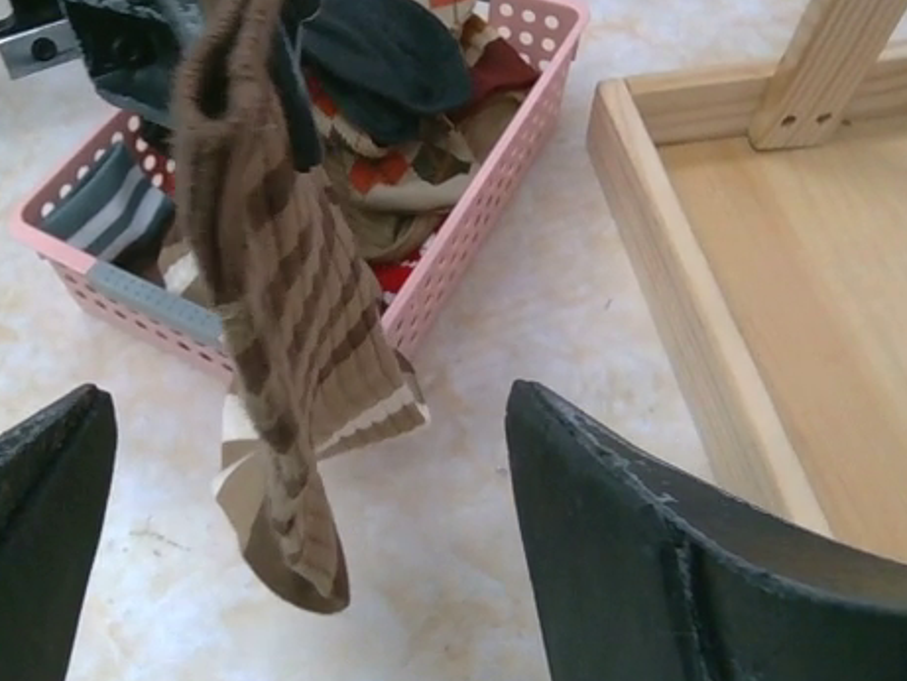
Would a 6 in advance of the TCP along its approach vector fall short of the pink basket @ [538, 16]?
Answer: yes
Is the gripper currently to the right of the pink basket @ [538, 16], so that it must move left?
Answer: no
